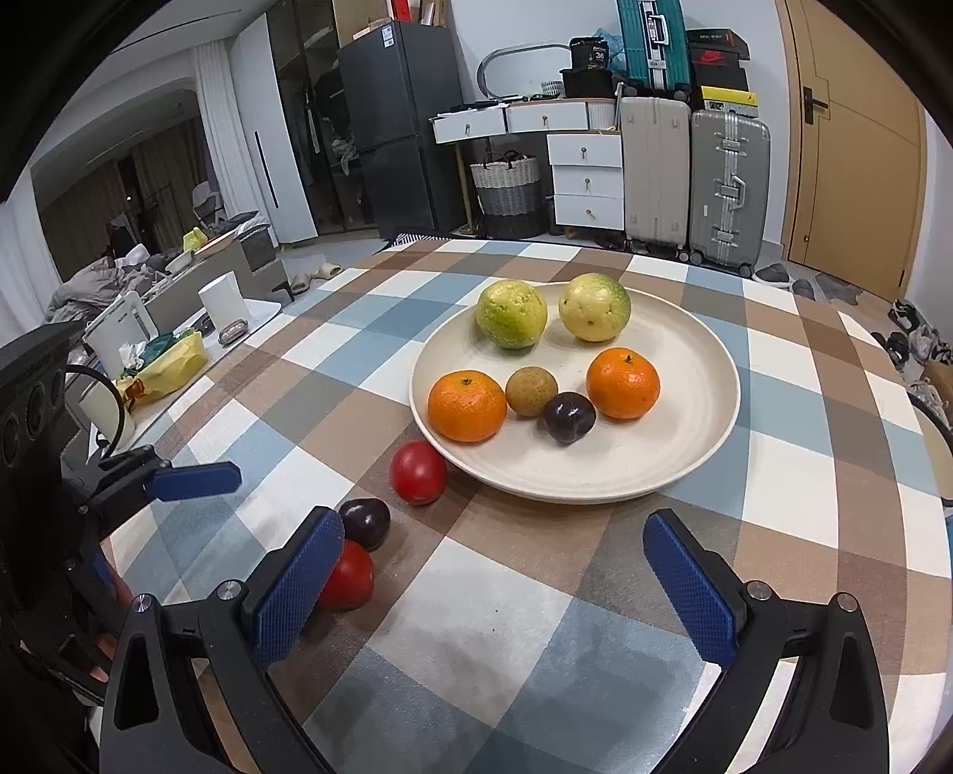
[INFO] gripper opening for the large green-yellow fruit at (594, 302): 52 mm
[INFO] the cream plate at (623, 461) → the large green-yellow fruit at (594, 302) length: 118 mm
